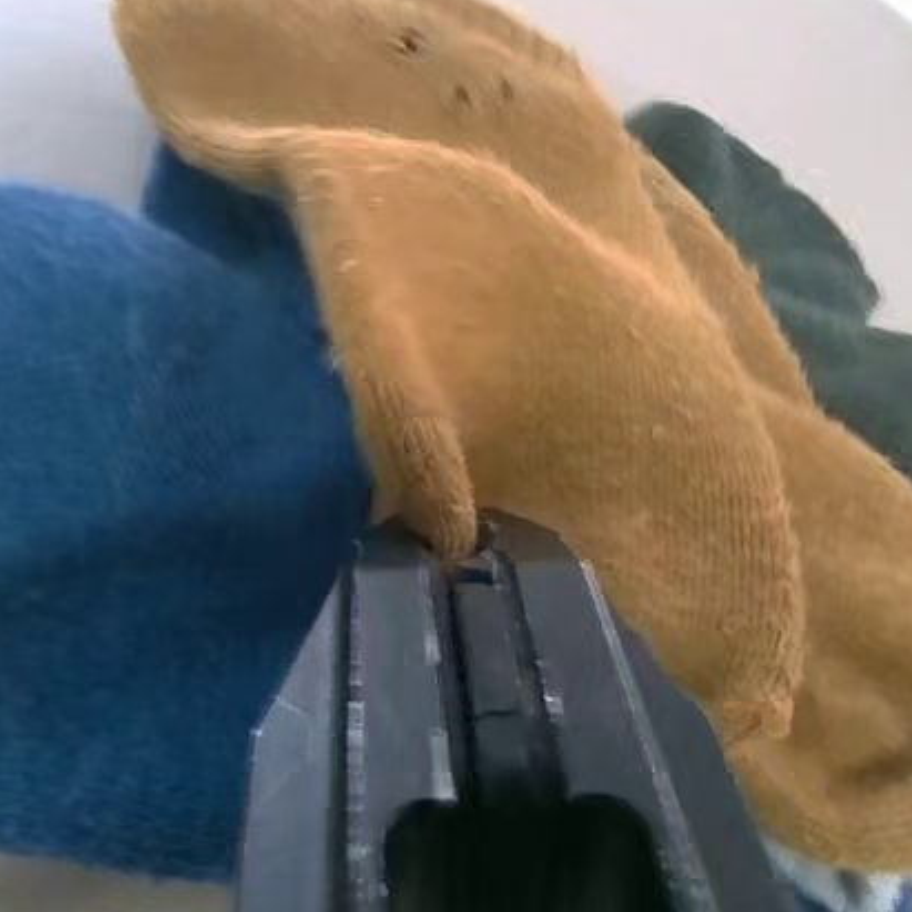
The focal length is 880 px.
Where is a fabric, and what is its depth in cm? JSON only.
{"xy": [85, 409], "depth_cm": 10.5}
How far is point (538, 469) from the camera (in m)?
0.110
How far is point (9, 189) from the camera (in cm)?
12.1
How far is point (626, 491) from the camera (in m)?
0.108
